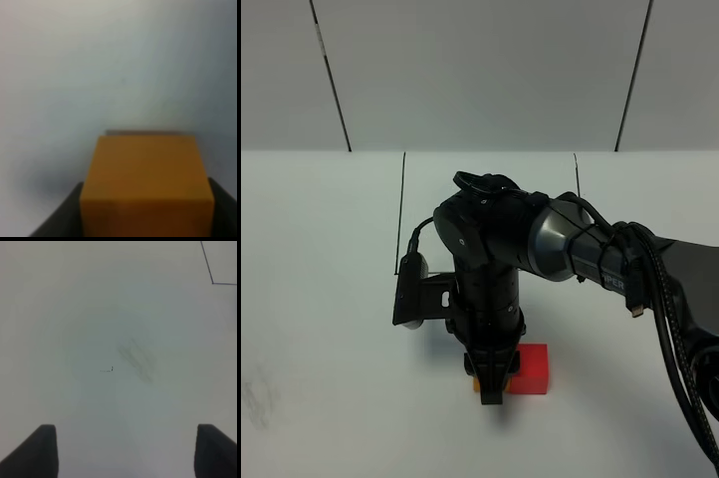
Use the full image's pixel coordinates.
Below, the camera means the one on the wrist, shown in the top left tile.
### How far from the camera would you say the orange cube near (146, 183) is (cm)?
It's about 9.4 cm away.

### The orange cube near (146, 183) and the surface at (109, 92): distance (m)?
It's about 0.049 m.

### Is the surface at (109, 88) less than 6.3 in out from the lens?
yes

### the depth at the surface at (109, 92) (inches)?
Around 4.8 in.

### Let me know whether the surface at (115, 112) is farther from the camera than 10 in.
no

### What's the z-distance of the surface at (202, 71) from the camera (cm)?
Its depth is about 11.4 cm.

